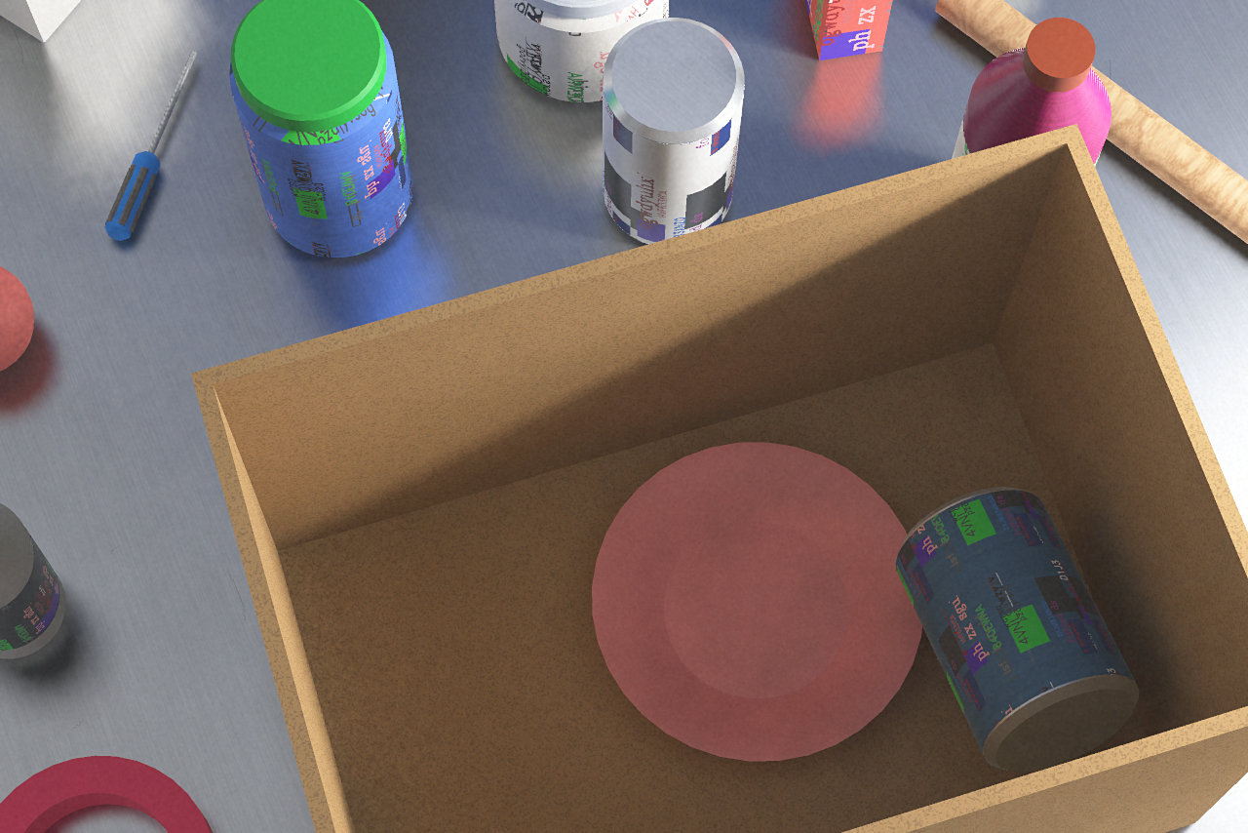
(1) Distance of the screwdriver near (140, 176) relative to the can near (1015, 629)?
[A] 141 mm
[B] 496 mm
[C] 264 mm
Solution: [B] 496 mm
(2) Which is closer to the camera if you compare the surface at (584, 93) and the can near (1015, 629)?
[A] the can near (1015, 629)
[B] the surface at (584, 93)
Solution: [A] the can near (1015, 629)
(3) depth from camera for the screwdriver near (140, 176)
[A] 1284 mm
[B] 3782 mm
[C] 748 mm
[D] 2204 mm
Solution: [A] 1284 mm
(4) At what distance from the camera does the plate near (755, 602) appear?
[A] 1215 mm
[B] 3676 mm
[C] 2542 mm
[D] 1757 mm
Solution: [A] 1215 mm
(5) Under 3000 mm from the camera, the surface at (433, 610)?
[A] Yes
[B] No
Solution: [A] Yes
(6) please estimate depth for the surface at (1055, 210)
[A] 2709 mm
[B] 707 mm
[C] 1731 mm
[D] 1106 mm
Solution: [D] 1106 mm
